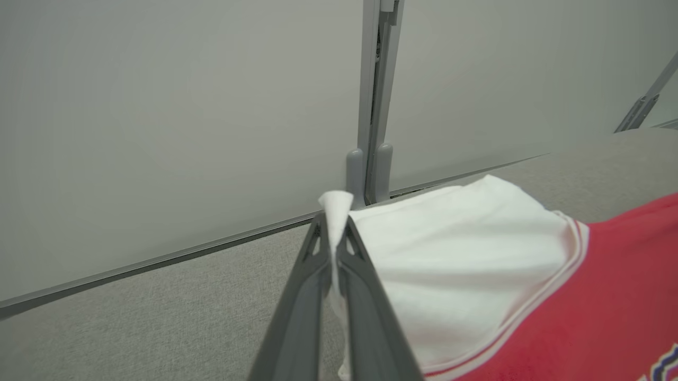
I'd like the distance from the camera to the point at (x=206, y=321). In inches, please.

Maybe 7.4 in.

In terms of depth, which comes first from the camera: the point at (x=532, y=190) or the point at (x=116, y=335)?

Pretty sure it's the point at (x=116, y=335).

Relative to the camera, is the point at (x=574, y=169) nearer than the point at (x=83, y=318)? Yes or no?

no

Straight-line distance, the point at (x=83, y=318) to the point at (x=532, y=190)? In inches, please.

That's roughly 17.9 in.

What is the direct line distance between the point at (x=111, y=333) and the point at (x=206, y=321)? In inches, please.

My estimate is 2.8 in.

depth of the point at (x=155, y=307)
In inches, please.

7.8 in, roughly.

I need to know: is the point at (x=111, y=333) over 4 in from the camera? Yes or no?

yes

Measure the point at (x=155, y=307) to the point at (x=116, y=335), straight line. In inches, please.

My estimate is 1.2 in.

